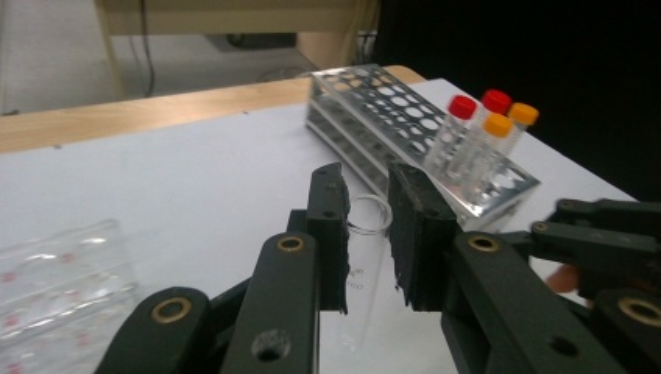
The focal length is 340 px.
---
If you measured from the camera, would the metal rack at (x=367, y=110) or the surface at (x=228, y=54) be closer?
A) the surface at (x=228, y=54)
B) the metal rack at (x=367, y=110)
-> B)
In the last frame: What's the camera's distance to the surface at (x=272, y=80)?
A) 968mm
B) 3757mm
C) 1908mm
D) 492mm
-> C)
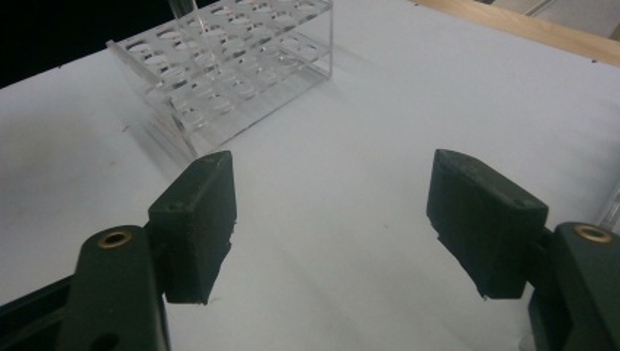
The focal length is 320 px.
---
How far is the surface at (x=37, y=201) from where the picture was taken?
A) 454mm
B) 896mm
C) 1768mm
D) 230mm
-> D)
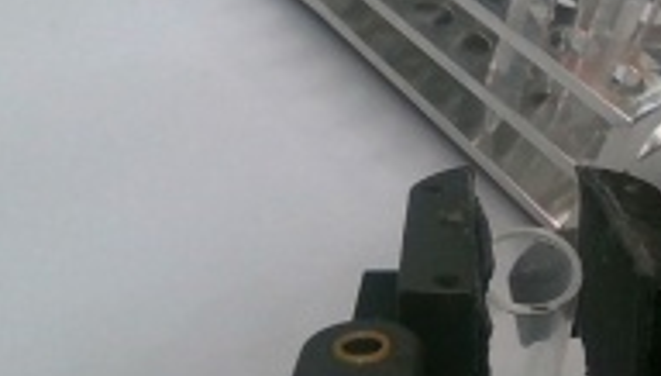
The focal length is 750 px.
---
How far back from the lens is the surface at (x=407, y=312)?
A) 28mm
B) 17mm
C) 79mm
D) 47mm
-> C)
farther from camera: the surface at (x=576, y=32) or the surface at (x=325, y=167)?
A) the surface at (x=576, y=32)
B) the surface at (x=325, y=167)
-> B)
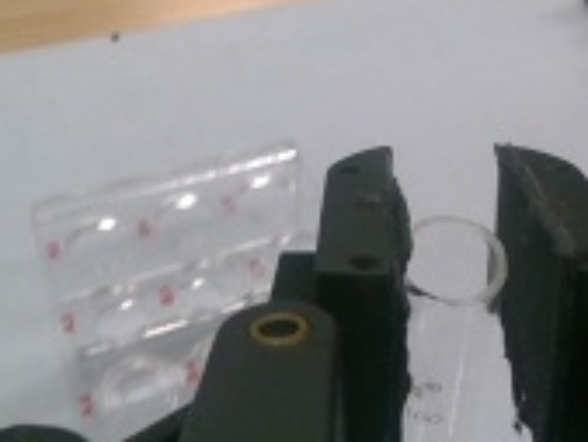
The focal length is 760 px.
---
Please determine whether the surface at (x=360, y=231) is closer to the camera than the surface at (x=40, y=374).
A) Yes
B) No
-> A)
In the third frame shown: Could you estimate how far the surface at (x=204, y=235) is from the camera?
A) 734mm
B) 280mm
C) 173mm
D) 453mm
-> B)
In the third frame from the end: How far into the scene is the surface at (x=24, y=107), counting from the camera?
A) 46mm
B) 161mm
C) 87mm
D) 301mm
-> D)
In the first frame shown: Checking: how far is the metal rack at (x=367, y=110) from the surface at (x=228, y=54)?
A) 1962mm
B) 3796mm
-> A)
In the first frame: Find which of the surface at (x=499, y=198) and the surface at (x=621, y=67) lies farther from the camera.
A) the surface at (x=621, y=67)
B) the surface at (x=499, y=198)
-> A)
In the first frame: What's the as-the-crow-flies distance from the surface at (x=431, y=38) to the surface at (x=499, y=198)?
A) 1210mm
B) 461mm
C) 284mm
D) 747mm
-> A)
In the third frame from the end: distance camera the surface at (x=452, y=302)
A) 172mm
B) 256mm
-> A)
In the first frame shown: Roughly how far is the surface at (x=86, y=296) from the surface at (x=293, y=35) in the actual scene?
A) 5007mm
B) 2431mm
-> B)
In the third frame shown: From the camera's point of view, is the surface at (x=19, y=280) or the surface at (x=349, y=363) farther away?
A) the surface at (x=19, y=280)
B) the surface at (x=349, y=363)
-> A)
